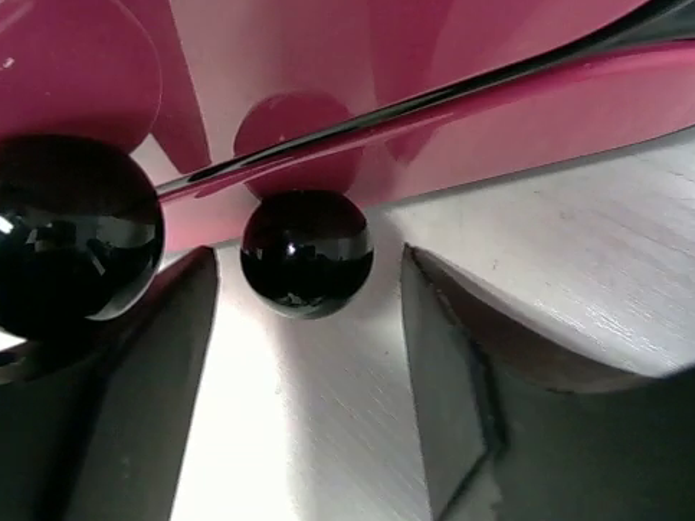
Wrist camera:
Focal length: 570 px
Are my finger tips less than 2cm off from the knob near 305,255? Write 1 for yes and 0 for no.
0

